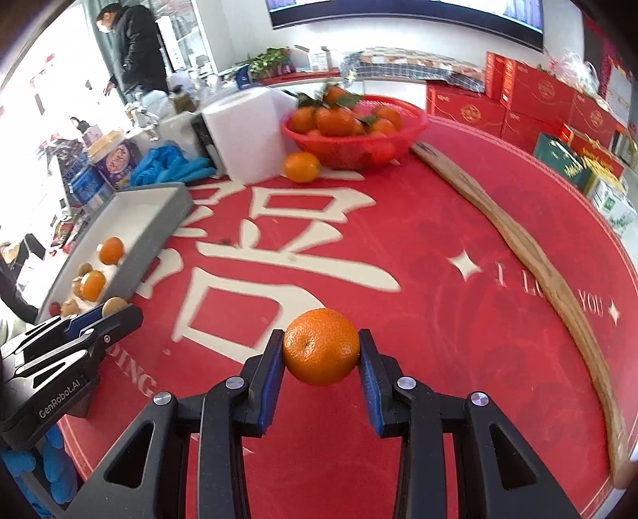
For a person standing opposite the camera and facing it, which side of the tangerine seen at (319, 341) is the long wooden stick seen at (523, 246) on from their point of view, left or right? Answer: Left
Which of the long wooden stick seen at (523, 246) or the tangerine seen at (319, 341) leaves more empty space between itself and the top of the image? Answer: The tangerine
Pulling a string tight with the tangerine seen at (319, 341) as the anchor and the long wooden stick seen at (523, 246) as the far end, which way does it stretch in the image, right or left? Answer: Right
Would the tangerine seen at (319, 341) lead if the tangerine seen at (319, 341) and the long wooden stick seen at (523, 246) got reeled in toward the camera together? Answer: Yes
